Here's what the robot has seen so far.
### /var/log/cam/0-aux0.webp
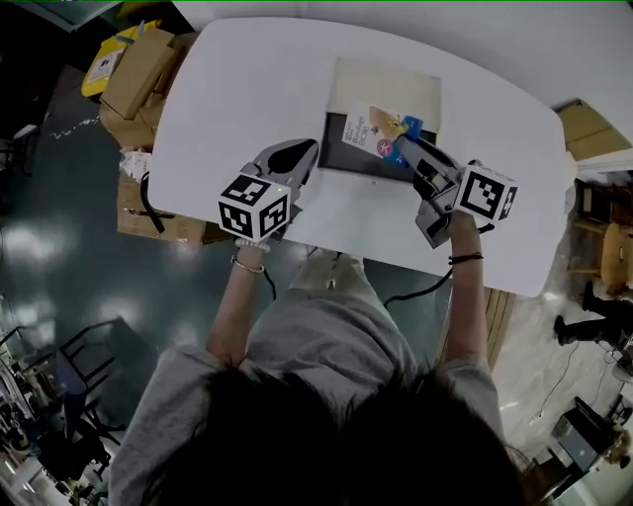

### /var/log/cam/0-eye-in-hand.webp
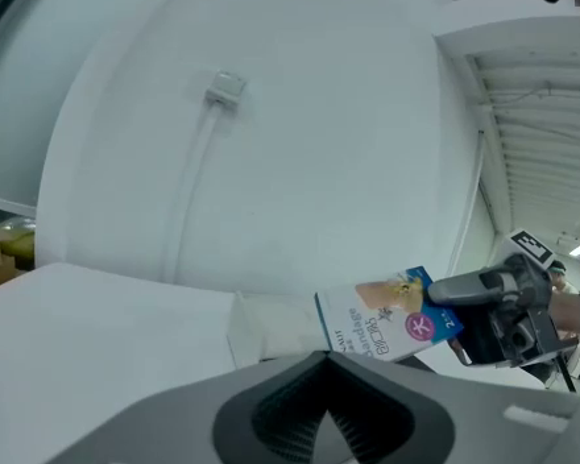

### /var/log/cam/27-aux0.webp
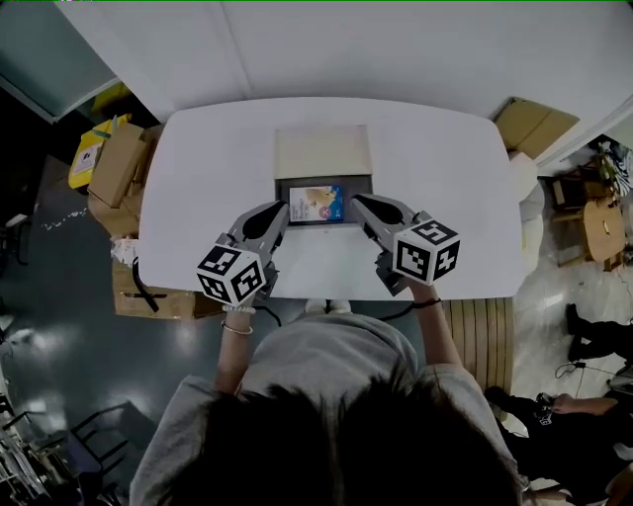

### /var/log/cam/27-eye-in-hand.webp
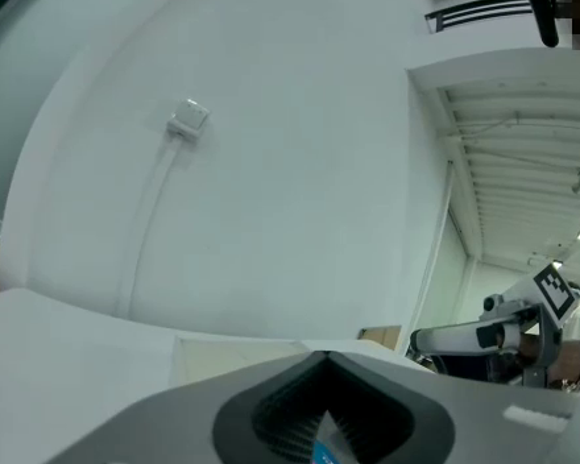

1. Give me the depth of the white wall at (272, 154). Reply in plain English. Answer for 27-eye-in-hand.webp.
I'd say 0.629 m.
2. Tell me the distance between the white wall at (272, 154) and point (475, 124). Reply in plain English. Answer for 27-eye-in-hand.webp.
It's about 2.076 m.
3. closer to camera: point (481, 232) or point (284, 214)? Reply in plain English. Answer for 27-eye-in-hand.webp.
I'd say point (284, 214).
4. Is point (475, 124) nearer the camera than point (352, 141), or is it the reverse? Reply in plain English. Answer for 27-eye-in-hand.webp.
Point (352, 141), I think.
